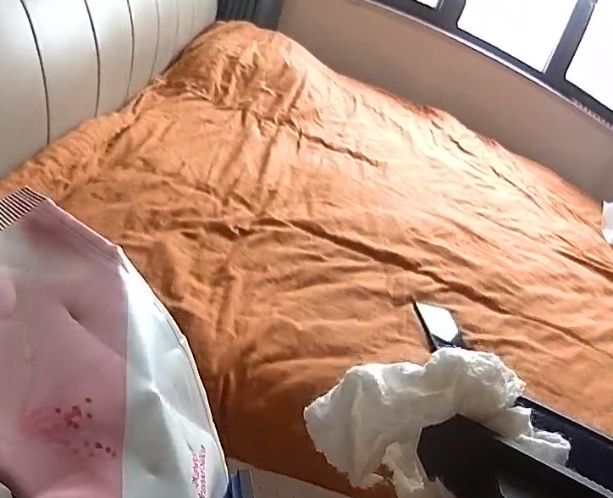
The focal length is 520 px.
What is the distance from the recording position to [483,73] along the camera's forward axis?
213.5 centimetres

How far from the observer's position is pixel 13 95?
0.578 meters

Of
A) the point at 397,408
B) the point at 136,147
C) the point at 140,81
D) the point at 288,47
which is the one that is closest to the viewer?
the point at 397,408

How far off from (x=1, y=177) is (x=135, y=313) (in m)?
0.619

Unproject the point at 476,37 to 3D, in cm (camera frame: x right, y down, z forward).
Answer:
(79.2, -97.6, 216.1)

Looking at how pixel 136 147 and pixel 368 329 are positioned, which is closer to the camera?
pixel 368 329

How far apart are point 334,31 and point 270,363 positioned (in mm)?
1829

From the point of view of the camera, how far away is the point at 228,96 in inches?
50.79

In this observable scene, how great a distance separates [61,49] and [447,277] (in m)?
0.754

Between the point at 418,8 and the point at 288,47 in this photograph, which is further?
the point at 418,8

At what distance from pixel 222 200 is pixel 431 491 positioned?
77.5 centimetres

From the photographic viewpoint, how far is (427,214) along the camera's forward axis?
3.776 ft

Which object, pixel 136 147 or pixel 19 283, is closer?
pixel 19 283

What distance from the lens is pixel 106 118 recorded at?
890mm

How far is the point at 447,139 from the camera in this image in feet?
5.761

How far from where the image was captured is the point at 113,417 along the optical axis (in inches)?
3.14

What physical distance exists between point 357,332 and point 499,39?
199.0 cm

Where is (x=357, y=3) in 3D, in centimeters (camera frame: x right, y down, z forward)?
(25.6, -104.2, 204.7)

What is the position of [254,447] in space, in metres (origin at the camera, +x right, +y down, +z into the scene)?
(-0.059, 0.236, 0.592)

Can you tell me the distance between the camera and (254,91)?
1.351m

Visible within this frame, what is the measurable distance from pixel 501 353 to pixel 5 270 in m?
0.846

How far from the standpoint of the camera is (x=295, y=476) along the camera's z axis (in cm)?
61.2

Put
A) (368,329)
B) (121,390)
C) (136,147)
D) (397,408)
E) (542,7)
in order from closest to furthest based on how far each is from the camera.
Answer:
(121,390)
(397,408)
(368,329)
(136,147)
(542,7)
